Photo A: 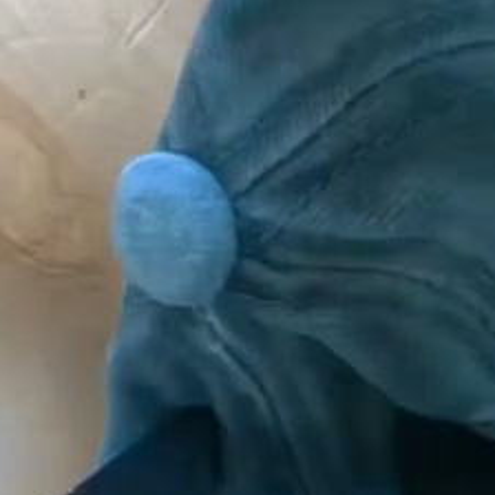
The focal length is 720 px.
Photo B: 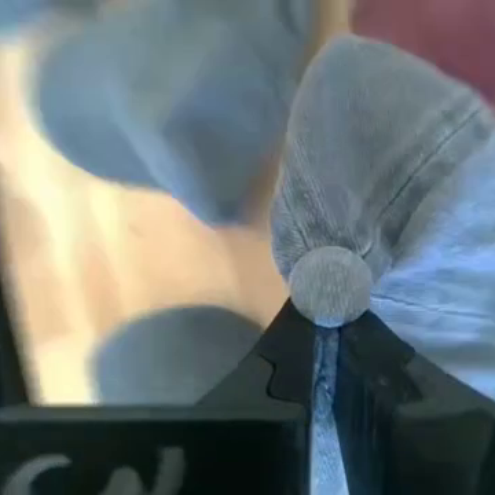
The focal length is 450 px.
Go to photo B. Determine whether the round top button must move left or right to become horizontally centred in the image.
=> left
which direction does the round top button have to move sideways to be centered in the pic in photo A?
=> right
